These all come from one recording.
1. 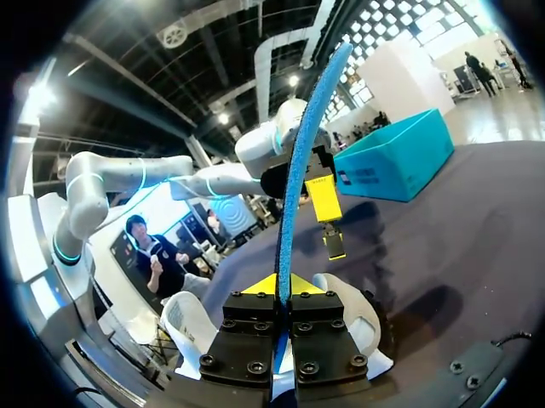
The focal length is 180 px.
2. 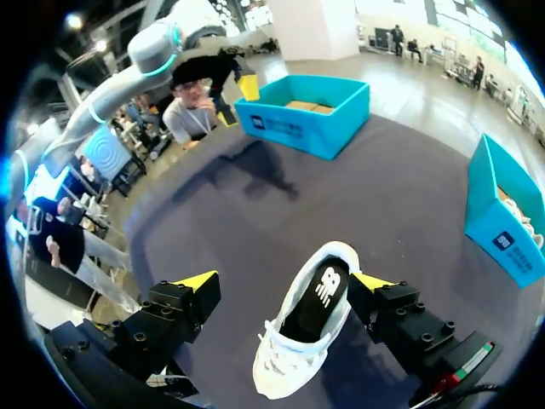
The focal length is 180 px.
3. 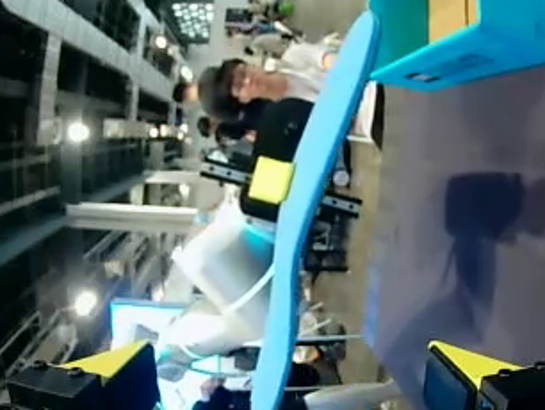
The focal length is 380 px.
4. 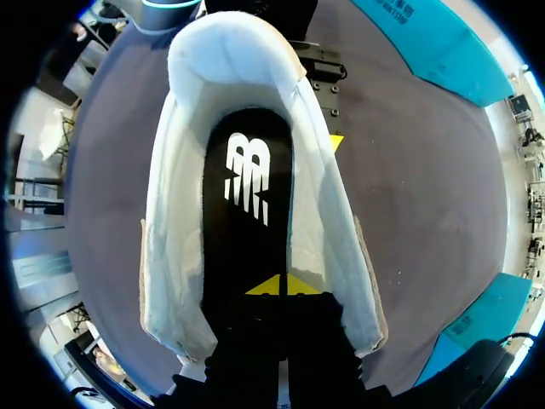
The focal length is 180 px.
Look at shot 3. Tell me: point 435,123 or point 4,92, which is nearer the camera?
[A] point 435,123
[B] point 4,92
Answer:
[A]
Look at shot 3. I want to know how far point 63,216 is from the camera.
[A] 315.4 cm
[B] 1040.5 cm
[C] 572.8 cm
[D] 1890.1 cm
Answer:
[C]
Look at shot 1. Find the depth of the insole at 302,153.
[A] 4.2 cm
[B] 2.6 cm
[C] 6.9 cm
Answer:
[C]
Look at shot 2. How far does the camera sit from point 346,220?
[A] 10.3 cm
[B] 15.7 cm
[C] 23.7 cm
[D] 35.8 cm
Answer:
[D]
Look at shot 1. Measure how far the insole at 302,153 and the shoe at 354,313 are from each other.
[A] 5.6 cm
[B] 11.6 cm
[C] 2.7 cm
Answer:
[B]
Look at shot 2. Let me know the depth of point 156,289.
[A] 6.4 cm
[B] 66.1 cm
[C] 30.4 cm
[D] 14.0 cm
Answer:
[A]
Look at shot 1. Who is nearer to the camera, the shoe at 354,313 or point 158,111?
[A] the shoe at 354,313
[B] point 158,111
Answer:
[A]
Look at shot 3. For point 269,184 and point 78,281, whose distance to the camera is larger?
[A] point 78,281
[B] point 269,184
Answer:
[A]
